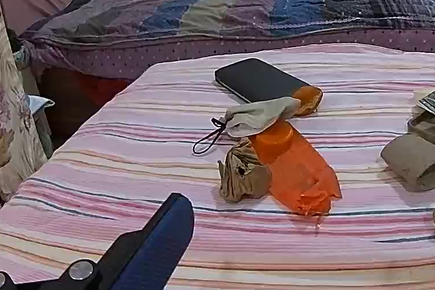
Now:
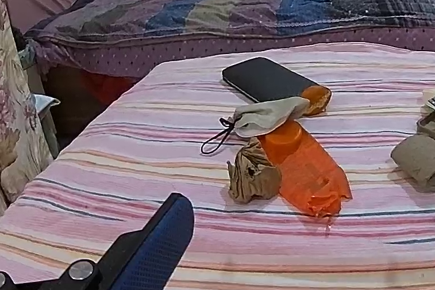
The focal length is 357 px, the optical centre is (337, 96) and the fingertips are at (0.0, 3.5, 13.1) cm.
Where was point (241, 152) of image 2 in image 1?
[232, 151]
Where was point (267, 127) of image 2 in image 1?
[258, 127]
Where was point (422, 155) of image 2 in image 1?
[411, 154]
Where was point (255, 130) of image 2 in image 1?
[246, 130]
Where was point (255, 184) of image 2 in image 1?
[245, 183]
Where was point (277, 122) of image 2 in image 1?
[268, 122]
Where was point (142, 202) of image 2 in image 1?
[134, 201]
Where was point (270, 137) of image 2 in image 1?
[261, 137]
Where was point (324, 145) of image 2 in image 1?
[315, 145]
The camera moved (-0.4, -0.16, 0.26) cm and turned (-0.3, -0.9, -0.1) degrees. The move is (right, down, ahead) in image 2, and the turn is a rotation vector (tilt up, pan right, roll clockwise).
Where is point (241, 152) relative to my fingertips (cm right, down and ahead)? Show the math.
In image 1: (232, 151)
Lens distortion: small
Corrected for the turn = (232, 151) rotated by (0.3, 0.9, 0.1) degrees = (238, 149)
Parallax in x = 238 - 241 = -3 px, too small to triangulate
Depth by eye ≈ 28.6 cm
Right of the camera ≈ -7.9 cm
Down from the camera ≈ 4.6 cm
Offset = (right, down, depth) - fingertips = (-7.9, 4.6, 28.6) - (0.0, 3.5, 13.1) = (-7.9, 1.1, 15.5) cm
Would closing now pinch that exact spot? no
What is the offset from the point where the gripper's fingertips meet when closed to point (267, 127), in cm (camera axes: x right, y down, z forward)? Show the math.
In image 1: (258, 127)
Lens distortion: small
Corrected for the turn = (258, 127) rotated by (0.3, 0.9, 0.1) degrees = (264, 125)
Parallax in x = 264 - 267 = -3 px, too small to triangulate
Depth by eye ≈ 36.2 cm
Right of the camera = (x - centre x) · depth / focal length = (267 - 337) · 36.2 / 357 = -7.1 cm
Down from the camera = (y - centre y) · depth / focal length = (127 - 96) · 36.2 / 357 = 3.1 cm
Offset = (right, down, depth) - fingertips = (-7.1, 3.1, 36.2) - (0.0, 3.5, 13.1) = (-7.1, -0.4, 23.1) cm
Would closing now pinch that exact spot? no
